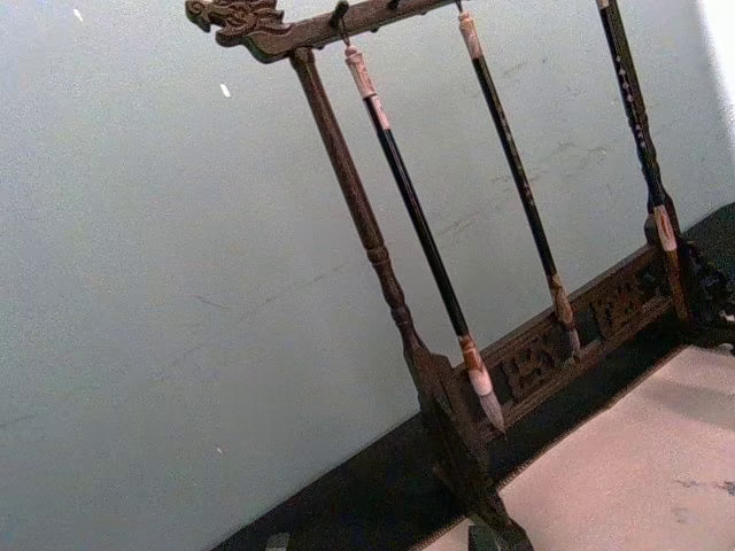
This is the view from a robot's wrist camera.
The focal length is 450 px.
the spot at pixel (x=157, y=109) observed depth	35.0 cm
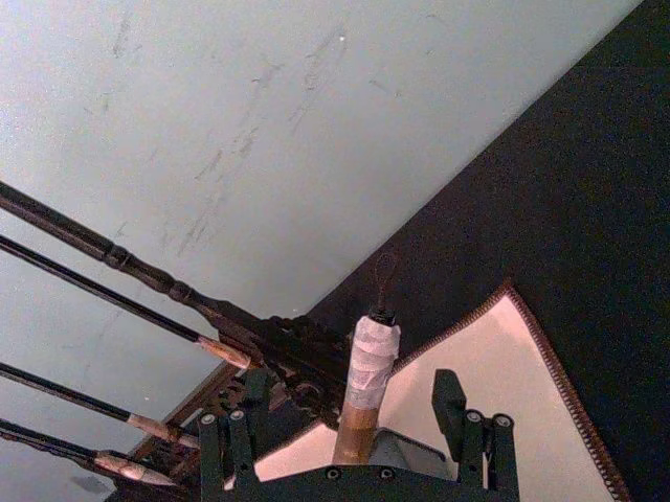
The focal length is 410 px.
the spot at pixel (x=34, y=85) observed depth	33.1 cm
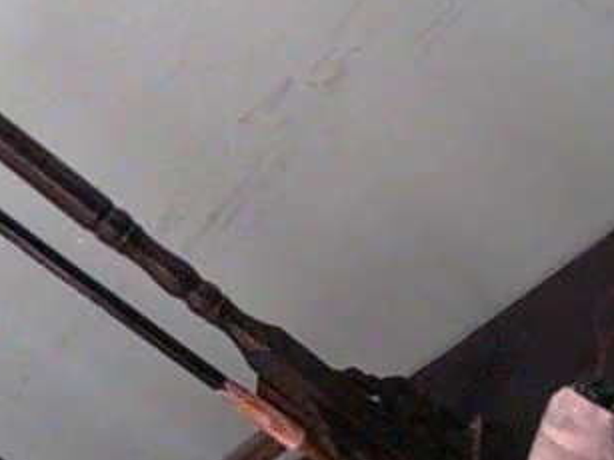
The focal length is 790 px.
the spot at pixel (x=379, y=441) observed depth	30.2 cm
